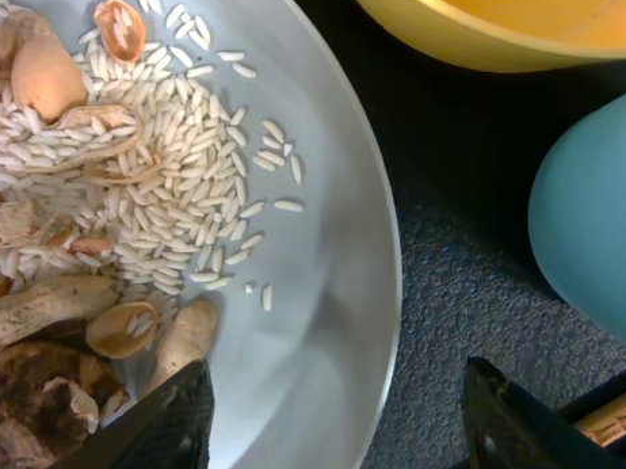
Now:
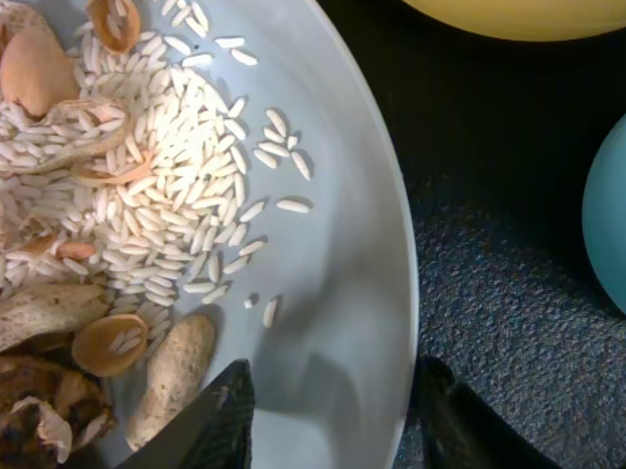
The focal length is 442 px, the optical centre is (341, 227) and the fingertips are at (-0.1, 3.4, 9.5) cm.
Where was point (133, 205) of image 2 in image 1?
[143, 203]
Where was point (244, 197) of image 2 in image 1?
[245, 197]
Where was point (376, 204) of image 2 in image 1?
[362, 205]
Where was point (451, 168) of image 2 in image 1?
[422, 177]
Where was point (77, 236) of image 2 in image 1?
[89, 231]
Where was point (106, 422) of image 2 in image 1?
[122, 397]
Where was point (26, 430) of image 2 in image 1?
[59, 406]
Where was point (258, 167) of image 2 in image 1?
[256, 171]
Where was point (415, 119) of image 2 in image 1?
[393, 132]
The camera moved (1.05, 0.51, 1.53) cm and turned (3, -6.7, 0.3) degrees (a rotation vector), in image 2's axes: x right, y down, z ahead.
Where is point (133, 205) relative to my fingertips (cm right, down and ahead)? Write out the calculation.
Match in image 1: (143, 203)
Lens distortion: small
With the camera's turn undone = (143, 203) rotated by (-3, 6.7, -0.3) degrees = (202, 228)
Shift in x = 202 − 133 = 69 px
Pixels from centre = 202 − 341 = -139 px
Depth = (focal length × move right − pixels from centre × move ahead) ÷ shift = (442 × 1.05 − (-139) × 1.53) ÷ 69 = (464.1 − (-212.67)) ÷ 69 = 676.77 ÷ 69 = 9.8 cm
Right of the camera = (x − centre x) × depth ÷ focal length = (133 − 341) × 9.8 ÷ 442 = -4.6 cm
Down from the camera = (y − centre y) × depth ÷ focal length = (205 − 227) × 9.8 ÷ 442 = -0.5 cm
From the fingertips = (right, down, depth) − fingertips = (-4.6, -0.5, 9.8) − (-0.1, 3.4, 9.5) = (-4.5, -3.9, 0.3) cm
Would the fingertips close on that exact spot? no
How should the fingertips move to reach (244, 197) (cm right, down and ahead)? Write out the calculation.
Match in image 1: (245, 197)
Lens distortion: small
With the camera's turn undone = (245, 197) rotated by (-3, 6.7, -0.3) degrees = (298, 221)
Shift in x = 298 − 244 = 54 px
Pixels from centre = 298 − 341 = -43 px
Depth = (focal length × move right − pixels from centre × move ahead) ÷ shift = (442 × 1.05 − (-43) × 1.53) ÷ 54 = (464.1 − (-65.79)) ÷ 54 = 529.89 ÷ 54 = 9.8 cm
Right of the camera = (x − centre x) × depth ÷ focal length = (244 − 341) × 9.8 ÷ 442 = -2.2 cm
Down from the camera = (y − centre y) × depth ÷ focal length = (197 − 227) × 9.8 ÷ 442 = -0.7 cm
From the fingertips = (right, down, depth) − fingertips = (-2.2, -0.7, 9.8) − (-0.1, 3.4, 9.5) = (-2.1, -4.1, 0.3) cm
Would the fingertips close on that exact spot? no
